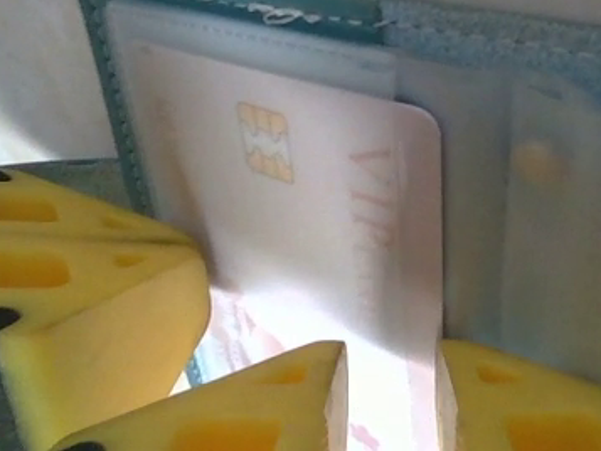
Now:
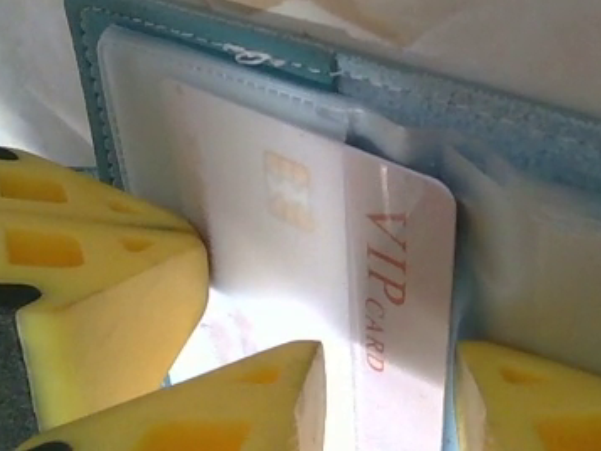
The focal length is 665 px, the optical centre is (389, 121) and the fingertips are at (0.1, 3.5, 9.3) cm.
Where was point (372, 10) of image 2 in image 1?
out of view
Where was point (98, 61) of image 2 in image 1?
[110, 37]
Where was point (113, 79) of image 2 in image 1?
[125, 55]
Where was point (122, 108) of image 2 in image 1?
[135, 86]
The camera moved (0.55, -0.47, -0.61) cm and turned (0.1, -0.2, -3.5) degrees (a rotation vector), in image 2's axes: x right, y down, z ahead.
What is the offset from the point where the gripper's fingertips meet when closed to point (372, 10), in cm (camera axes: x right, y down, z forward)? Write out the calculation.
Same point in image 1: out of view, so can't triangulate
Depth ≈ 8.1 cm
Right of the camera = (x - centre x) × depth / focal length = (372 - 389) × 8.1 / 665 = -0.2 cm
Down from the camera = (y - centre y) × depth / focal length = (10 - 121) × 8.1 / 665 = -1.4 cm
Offset = (right, down, depth) - fingertips = (-0.2, -1.4, 8.1) - (0.1, 3.5, 9.3) = (-0.3, -4.9, -1.2) cm
Is that point where the fingertips would close? no
